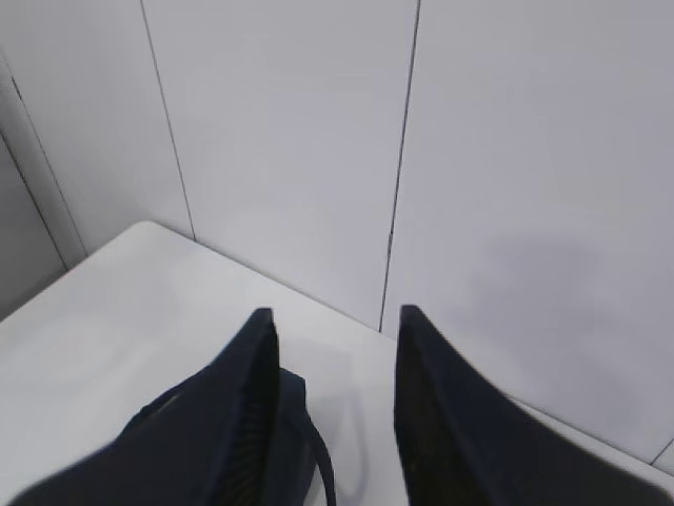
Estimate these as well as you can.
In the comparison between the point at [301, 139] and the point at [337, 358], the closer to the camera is the point at [301, 139].
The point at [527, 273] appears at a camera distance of 0.51 m.
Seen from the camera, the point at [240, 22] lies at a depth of 0.51 m.
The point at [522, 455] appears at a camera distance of 0.07 m.
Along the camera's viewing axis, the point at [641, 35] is 0.33 m out.
